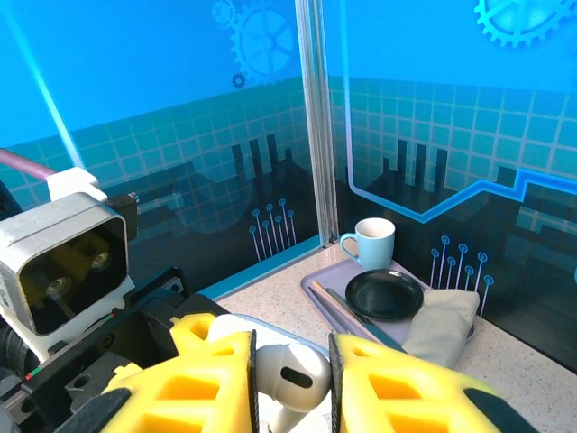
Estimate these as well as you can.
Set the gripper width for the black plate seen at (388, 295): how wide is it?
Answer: 149 mm.
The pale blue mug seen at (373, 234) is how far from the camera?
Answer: 781 mm.
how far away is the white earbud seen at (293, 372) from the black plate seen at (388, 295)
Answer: 666 mm.
